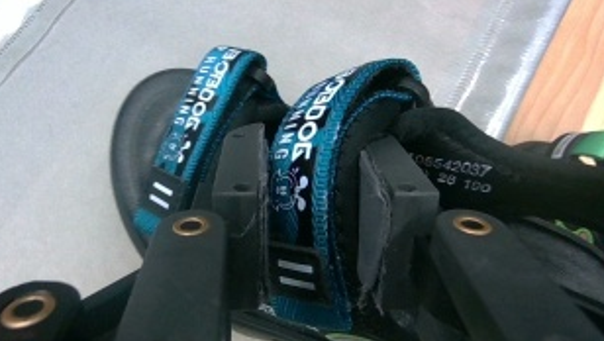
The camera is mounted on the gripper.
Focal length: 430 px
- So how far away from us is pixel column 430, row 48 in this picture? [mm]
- 201 mm, roughly.
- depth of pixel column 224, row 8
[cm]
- It's about 21.9 cm away.
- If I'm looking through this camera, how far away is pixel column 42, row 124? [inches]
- 8.1 in from the camera.
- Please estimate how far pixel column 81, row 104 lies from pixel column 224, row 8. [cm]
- Around 8.8 cm, point to point.
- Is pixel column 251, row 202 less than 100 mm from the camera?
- yes
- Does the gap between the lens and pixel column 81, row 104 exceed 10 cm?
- yes
